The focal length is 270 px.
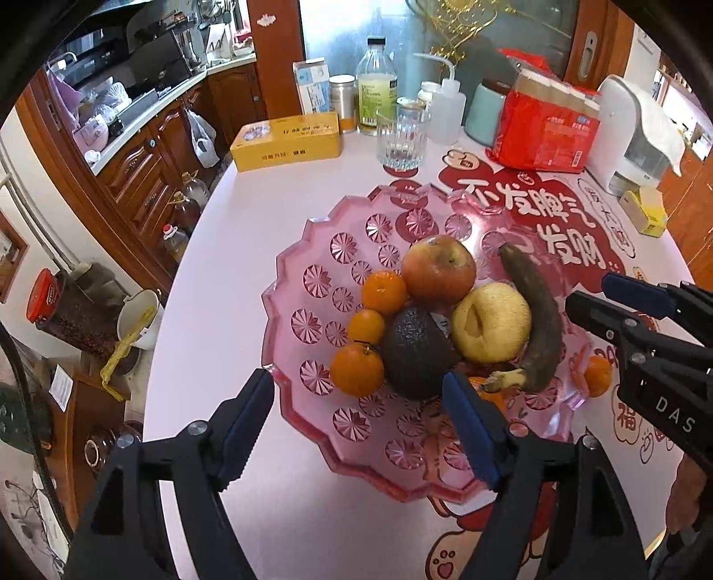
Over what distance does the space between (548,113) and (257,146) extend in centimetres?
49.6

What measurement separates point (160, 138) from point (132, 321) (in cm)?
91.0

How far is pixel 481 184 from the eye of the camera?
1.221 ft

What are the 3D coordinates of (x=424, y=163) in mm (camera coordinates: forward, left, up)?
(399, -114, 228)

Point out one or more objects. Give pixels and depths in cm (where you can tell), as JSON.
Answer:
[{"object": "pink glass plate", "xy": [312, 321]}, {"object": "yellow tin", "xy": [287, 140], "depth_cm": 37.1}, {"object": "brown banana", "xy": [534, 312], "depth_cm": 19.4}, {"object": "pear", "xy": [490, 321], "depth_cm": 18.6}, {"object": "avocado", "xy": [416, 352], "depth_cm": 18.9}, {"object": "white appliance", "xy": [637, 134]}]

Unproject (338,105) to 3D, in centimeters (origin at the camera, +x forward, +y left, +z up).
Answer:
(40.6, 3.0, 36.1)

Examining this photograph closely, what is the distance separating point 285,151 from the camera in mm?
385

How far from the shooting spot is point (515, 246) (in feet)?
0.713

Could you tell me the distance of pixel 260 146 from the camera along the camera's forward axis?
372 mm

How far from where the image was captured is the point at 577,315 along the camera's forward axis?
0.370 ft

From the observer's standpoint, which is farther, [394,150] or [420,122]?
[394,150]

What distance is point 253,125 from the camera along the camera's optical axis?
0.407 m

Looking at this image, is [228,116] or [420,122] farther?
[228,116]

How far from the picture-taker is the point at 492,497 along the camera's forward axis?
175mm

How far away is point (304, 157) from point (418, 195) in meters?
0.238

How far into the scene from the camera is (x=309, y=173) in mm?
386

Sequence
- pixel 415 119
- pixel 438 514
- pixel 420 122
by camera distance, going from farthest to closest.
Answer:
pixel 415 119 > pixel 420 122 > pixel 438 514

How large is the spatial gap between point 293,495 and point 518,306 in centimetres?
24.0
